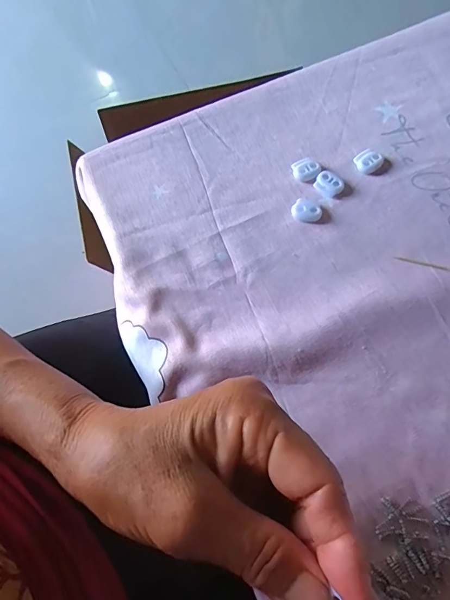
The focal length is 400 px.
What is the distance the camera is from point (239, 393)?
162 millimetres

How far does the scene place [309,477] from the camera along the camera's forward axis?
0.149 meters

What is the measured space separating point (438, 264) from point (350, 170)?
10.0 centimetres

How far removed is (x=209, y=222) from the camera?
1.002ft

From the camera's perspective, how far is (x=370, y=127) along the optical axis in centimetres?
33.7

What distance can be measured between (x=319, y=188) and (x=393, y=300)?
0.343ft

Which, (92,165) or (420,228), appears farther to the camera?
(92,165)

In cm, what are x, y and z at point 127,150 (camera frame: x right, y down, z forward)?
(-8.1, -12.4, 33.3)

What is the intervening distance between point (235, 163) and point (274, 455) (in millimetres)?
245

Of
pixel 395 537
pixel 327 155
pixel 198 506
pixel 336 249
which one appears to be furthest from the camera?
pixel 327 155

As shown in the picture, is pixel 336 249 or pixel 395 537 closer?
pixel 395 537

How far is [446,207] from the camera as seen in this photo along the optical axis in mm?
305

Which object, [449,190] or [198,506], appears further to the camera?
[449,190]

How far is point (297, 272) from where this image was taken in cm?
28.9

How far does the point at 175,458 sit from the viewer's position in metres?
0.152

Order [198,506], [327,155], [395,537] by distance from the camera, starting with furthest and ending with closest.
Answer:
1. [327,155]
2. [395,537]
3. [198,506]

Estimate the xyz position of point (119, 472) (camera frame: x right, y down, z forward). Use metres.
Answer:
(-0.040, 0.065, 0.151)

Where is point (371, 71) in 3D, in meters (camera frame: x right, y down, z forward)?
(0.132, -0.206, 0.360)

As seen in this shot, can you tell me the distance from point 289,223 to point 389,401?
143 mm

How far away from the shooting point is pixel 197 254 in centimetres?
29.5

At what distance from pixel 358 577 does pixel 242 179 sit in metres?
0.269

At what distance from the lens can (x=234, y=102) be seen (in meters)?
0.350

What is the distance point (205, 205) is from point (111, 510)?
0.224m
